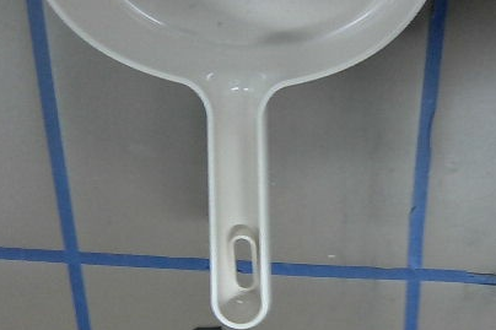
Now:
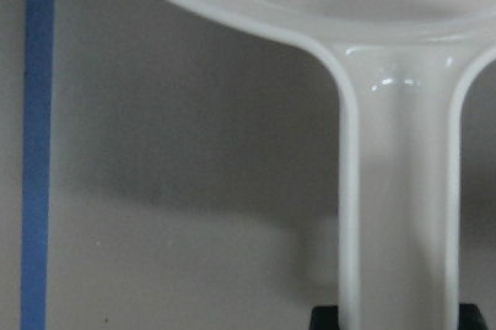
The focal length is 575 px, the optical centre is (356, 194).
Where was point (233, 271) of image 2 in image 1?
[178, 190]
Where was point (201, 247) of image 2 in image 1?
[157, 177]
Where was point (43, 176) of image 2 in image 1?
[60, 142]
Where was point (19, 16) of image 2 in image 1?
[31, 52]
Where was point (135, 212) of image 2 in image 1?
[116, 160]
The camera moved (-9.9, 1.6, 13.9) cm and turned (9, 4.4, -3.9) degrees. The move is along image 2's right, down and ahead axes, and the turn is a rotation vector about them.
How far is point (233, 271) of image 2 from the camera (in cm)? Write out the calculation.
Match in image 1: (178, 190)
Lens distortion: small
With the camera's turn undone = (178, 190) rotated by (-9, -4.4, 3.9) degrees = (124, 268)
Parallax in x = 124 - 233 = -109 px
Pixels from centre = 124 - 356 = -232 px
Depth = (focal length * move right - pixels from centre * move ahead) / parallax = (575 * (-9.9) - (-232) * 13.9) / (-109) = (-5692.5 - (-3224.8)) / (-109) = -2467.7 / (-109) = 22.6 cm
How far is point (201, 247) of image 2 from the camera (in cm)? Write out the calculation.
Match in image 1: (157, 177)
Lens distortion: small
With the camera's turn undone = (157, 177) rotated by (-9, -4.4, 3.9) degrees = (103, 253)
Parallax in x = 103 - 201 = -98 px
Pixels from centre = 103 - 356 = -253 px
Depth = (focal length * move right - pixels from centre * move ahead) / parallax = (575 * (-9.9) - (-253) * 13.9) / (-98) = (-5692.5 - (-3516.7)) / (-98) = -2175.8 / (-98) = 22.2 cm
